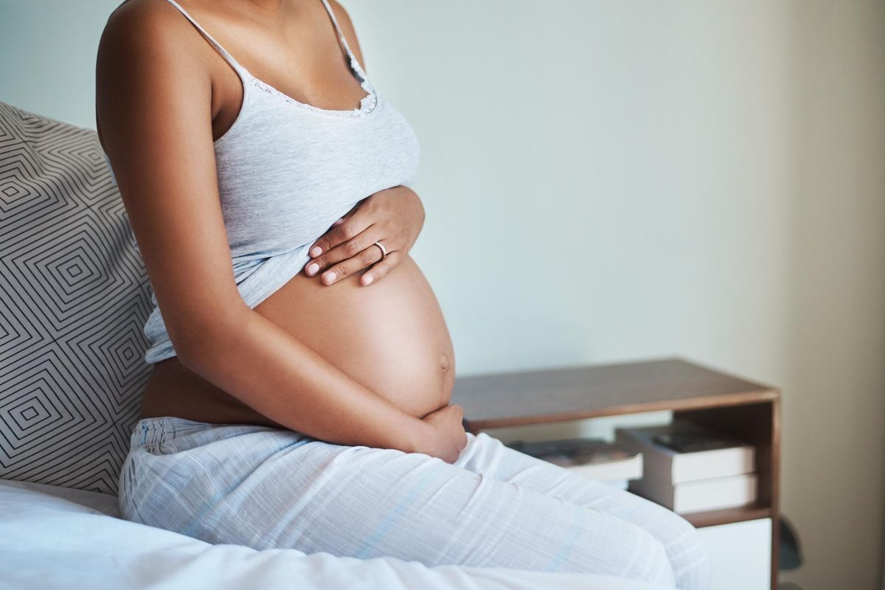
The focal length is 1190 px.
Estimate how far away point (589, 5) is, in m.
1.717
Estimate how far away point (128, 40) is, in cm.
106.9
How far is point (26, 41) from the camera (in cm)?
152.7
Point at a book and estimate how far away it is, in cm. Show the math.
Location: (587, 456)
Endpoints: (507, 444), (641, 467)
Span in pixels = sqrt((641 - 507)^2 + (467 - 444)^2) = 136 px
Real span: about 18.0 cm
Depth = focal length * real span / span in pixels = 1190 * 18.0 / 136 = 157.5 cm
